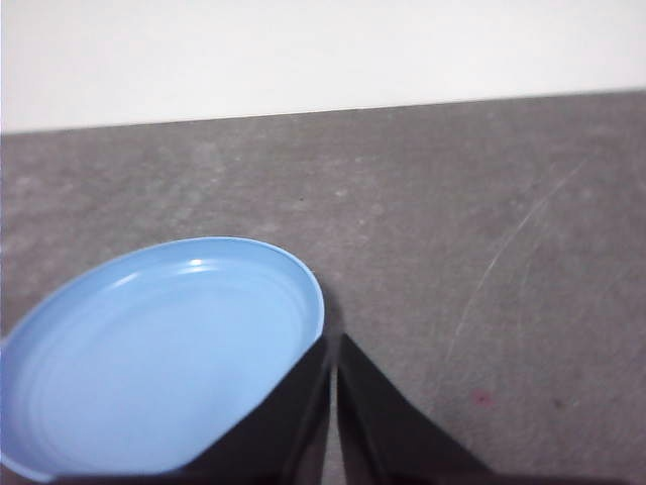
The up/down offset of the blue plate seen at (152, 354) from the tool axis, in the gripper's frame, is 4.0 in down.
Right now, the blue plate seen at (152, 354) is 8.3 in from the gripper tips.
